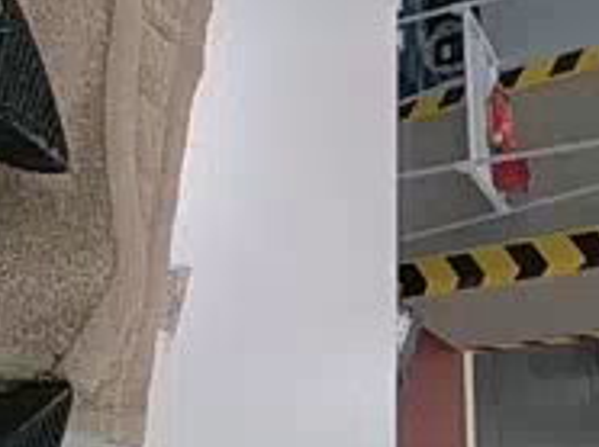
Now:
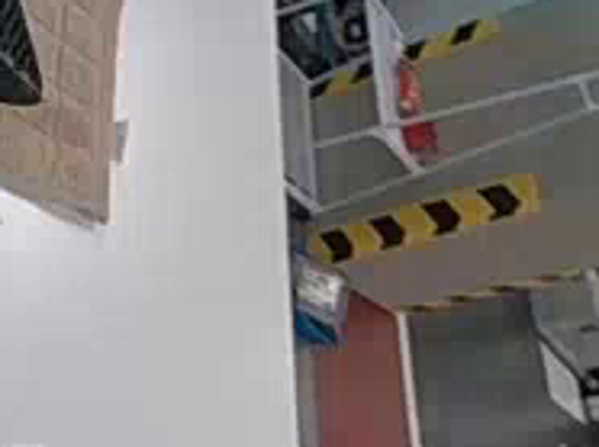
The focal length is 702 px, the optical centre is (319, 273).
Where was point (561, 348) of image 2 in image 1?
out of view
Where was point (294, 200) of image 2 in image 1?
hidden
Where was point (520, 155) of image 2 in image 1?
out of view
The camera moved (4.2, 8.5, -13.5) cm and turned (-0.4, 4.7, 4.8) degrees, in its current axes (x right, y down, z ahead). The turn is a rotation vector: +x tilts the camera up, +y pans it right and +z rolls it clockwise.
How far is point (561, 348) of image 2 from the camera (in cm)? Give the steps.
Match in image 1: out of view, so can't triangulate
Depth by eye ≈ 717.3 cm
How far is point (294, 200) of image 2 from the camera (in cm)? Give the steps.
Match in image 1: hidden, so can't triangulate
Depth by eye ≈ 240.8 cm
